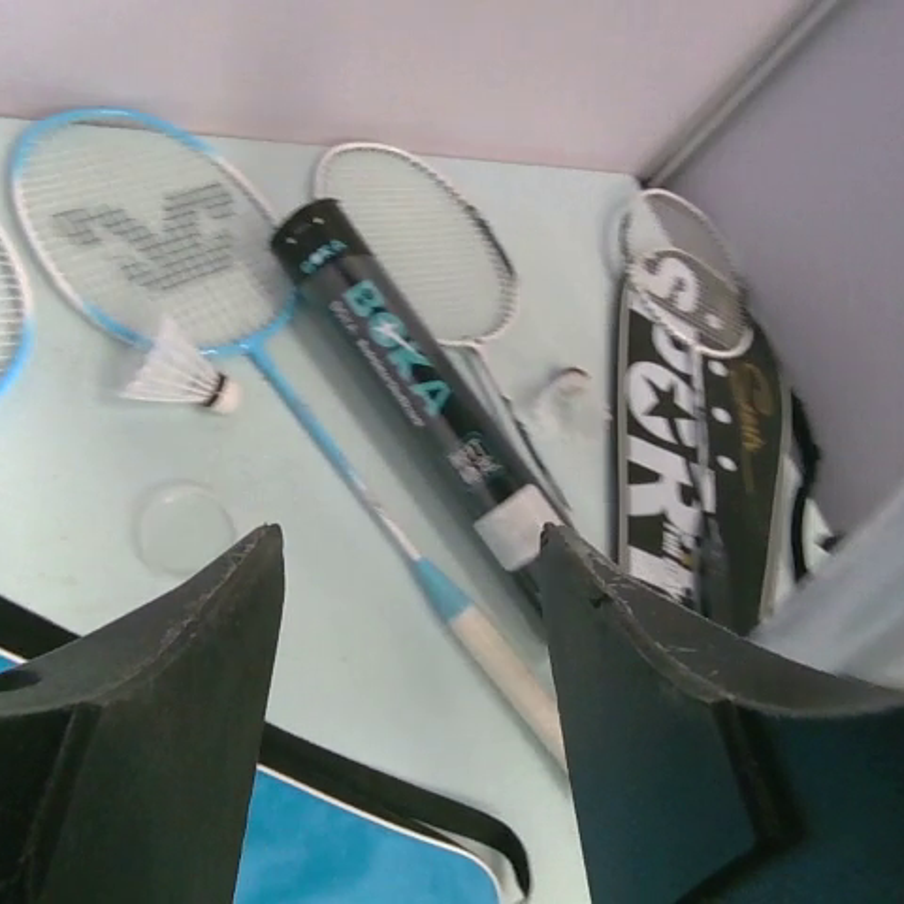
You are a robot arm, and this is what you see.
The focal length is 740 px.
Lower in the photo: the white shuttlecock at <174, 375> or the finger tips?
The finger tips
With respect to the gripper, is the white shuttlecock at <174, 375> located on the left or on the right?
Left
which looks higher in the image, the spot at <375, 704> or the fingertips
The fingertips
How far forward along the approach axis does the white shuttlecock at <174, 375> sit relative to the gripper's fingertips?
~267 millimetres
